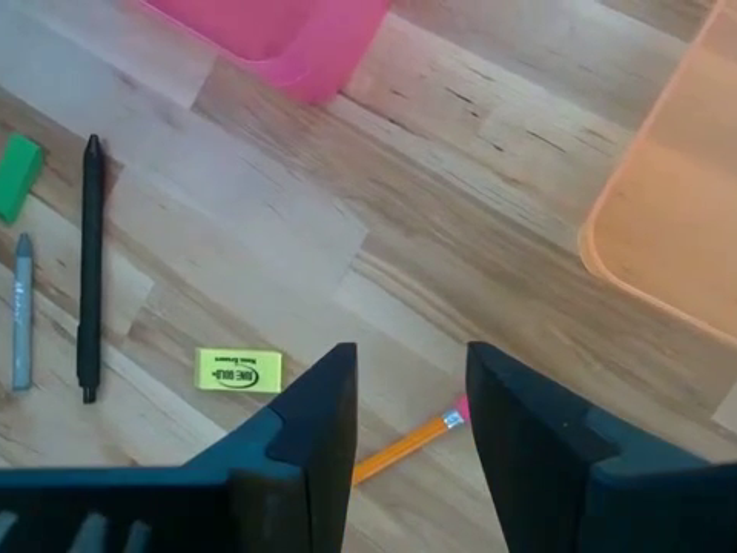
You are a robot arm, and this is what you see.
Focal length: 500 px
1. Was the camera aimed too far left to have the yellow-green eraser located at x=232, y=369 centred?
No
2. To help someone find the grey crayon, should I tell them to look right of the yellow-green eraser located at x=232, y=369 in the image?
No
